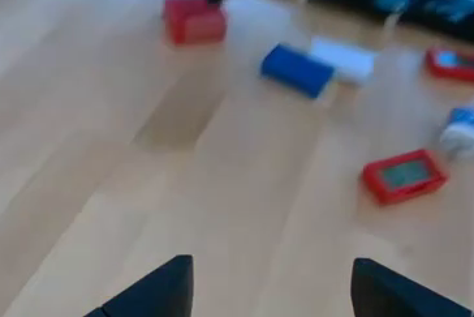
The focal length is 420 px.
Prompt: If the red block at (194,18) stays put and the blue block at (289,67) is nudged sideways toward it, is the blue block at (289,67) nudged right or left?
Response: left

Prompt: Which has less clearance from the photo's bottom edge, the blue block at (289,67) or the red block at (194,18)?
Response: the blue block

